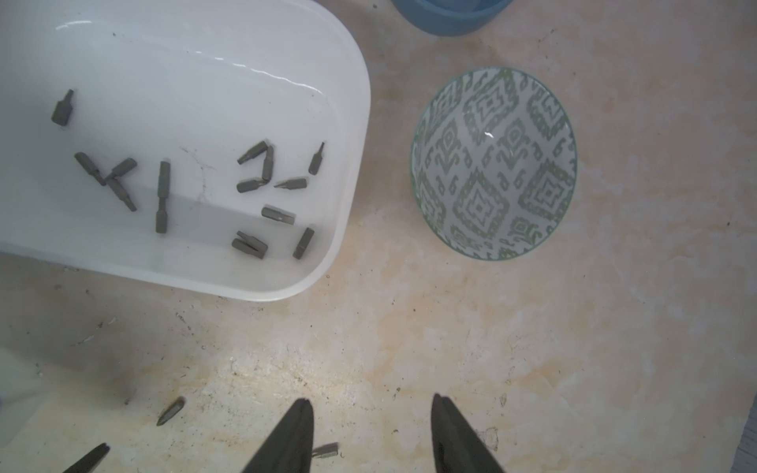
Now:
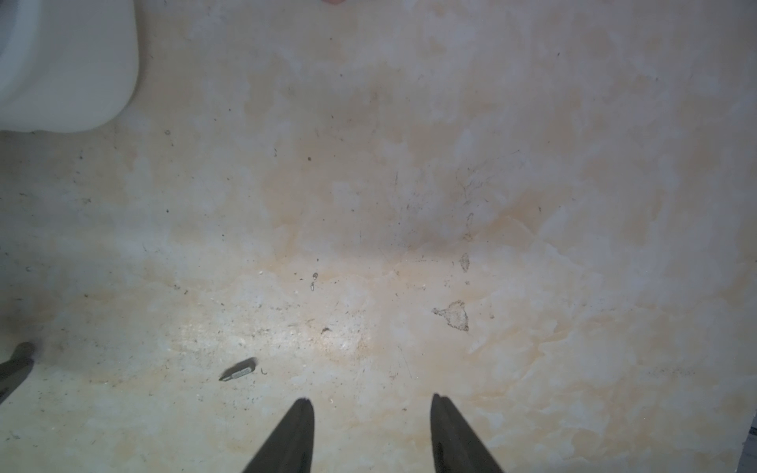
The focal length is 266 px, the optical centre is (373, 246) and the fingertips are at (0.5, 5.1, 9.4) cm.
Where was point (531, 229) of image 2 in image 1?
[552, 384]
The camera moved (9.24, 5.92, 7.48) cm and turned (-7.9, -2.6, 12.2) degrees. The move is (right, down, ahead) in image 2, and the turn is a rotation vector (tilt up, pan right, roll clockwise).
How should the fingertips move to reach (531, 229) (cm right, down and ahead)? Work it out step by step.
Same point in image 1: (552, 384)
Lens distortion: small, but non-square pixels can throw off triangulation
Depth: about 18.2 cm
Right of the camera = (x - centre x) * depth / focal length = (531 - 373) * 18.2 / 266 = 10.8 cm
Down from the camera = (y - centre y) * depth / focal length = (229 - 246) * 18.2 / 266 = -1.2 cm
Offset = (right, down, depth) - fingertips = (10.8, -1.2, 18.2) - (0.5, 5.1, 9.4) = (10.3, -6.3, 8.8) cm
Between the fingers? no
